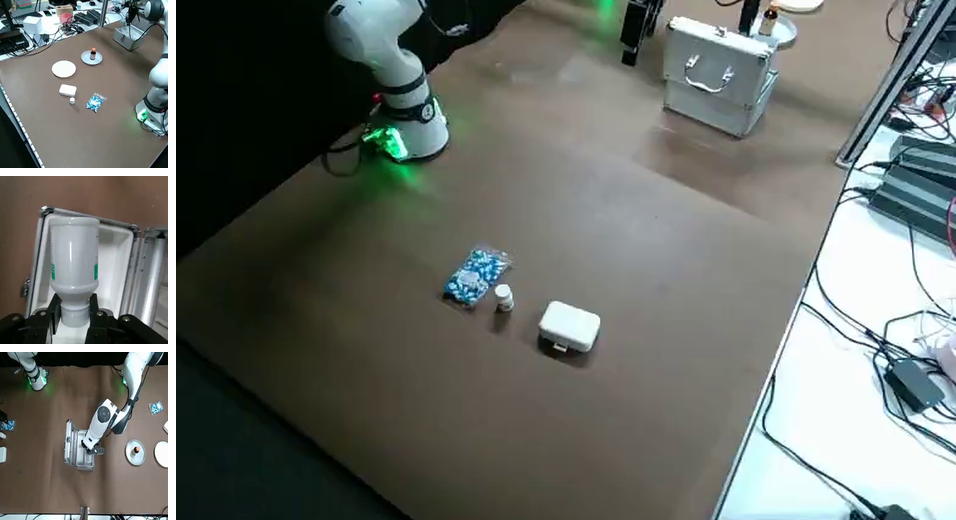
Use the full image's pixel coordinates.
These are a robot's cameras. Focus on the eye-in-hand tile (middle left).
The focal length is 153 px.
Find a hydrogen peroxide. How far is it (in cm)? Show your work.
Pixel: (74, 257)
Endpoints: (74, 217), (74, 327)
Apparent span = 327 - 217 = 110 px
Real span: about 9.6 cm
Distance from the camera = focal length * real span / apparent span = 153 * 9.6 / 110 = 13.4 cm
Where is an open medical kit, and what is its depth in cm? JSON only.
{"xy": [115, 261], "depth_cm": 28.1}
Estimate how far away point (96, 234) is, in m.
0.133
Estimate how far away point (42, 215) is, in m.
0.214
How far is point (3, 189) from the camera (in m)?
0.304
